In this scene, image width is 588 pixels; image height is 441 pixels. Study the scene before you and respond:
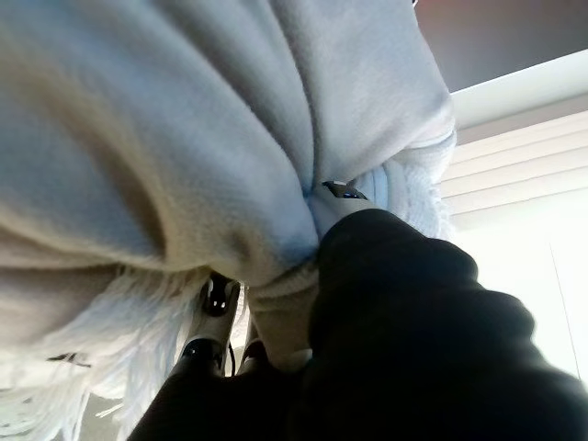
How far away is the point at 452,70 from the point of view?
69.9 cm
